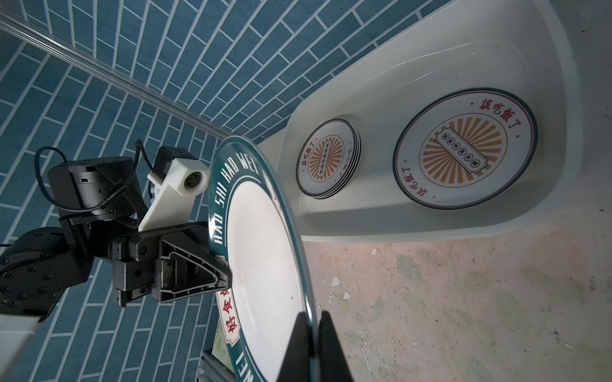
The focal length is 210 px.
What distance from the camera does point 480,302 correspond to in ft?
0.883

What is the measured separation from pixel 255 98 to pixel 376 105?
0.398 m

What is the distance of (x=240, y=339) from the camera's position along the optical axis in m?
0.184

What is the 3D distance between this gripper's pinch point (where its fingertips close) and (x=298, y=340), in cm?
2.0

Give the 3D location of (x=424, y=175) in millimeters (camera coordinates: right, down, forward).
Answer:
(183, -37, 348)

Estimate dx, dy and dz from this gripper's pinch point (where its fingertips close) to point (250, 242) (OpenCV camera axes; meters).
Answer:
(-0.046, -0.018, 0.075)

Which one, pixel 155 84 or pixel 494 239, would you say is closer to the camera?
pixel 494 239

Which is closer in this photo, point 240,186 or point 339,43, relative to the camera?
point 240,186

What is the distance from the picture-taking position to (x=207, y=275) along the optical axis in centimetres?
21.2

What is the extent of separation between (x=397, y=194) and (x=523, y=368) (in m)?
0.246

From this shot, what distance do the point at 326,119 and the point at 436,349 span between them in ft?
1.557

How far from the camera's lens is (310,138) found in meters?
0.553

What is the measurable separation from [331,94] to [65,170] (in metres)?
0.451

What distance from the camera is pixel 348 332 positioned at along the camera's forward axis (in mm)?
380

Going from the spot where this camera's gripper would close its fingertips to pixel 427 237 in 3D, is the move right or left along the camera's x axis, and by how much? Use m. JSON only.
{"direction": "right", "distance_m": 0.135}

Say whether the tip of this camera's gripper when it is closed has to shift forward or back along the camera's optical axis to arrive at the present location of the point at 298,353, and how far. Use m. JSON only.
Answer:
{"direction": "back", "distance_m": 0.025}

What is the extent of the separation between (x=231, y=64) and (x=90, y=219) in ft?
1.617

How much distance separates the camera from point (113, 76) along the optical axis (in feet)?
2.059

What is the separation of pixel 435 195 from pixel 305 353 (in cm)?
32.3

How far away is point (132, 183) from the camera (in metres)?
0.240

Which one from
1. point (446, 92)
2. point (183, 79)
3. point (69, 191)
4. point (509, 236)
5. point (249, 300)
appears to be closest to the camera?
point (249, 300)

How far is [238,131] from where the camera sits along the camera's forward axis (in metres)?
0.851

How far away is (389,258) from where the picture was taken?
14.35 inches

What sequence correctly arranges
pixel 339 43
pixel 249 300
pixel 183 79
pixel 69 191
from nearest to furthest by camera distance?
1. pixel 249 300
2. pixel 69 191
3. pixel 339 43
4. pixel 183 79

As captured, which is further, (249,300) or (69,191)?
(69,191)

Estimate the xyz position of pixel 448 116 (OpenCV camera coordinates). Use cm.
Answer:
(21.9, -12.4, 34.5)

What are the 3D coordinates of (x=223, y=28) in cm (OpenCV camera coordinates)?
(-19.7, -36.0, 48.4)
